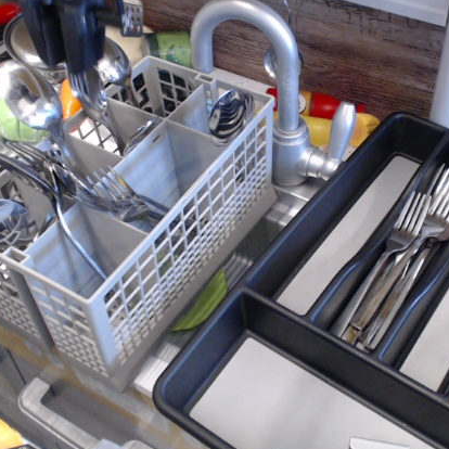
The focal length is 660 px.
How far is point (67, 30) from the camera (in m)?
0.424
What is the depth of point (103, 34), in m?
0.446
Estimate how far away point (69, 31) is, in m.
0.424
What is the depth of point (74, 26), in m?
0.420
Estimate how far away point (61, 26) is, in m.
0.454
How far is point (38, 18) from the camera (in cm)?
43.2
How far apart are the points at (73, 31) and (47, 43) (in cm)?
3.4
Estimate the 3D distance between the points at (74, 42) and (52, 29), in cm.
3.1
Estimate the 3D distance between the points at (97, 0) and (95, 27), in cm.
1.7
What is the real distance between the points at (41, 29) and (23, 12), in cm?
1.5
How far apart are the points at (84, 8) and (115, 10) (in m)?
0.020
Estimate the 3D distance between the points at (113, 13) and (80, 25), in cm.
2.3
